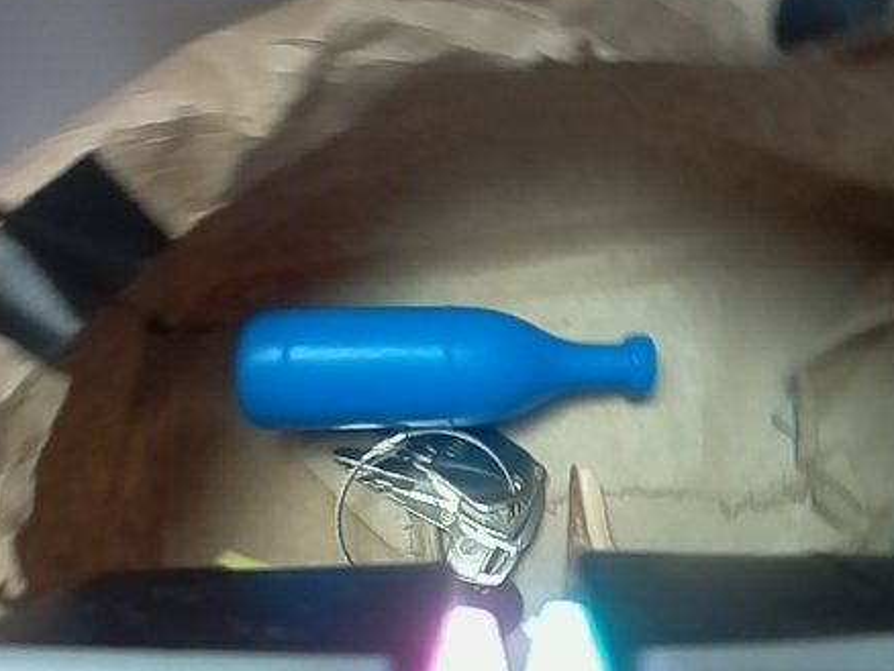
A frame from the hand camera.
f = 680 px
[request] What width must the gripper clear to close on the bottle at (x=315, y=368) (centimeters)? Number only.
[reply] 3.1
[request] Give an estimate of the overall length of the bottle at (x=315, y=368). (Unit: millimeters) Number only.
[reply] 113
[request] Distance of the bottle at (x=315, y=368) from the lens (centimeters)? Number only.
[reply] 17.3
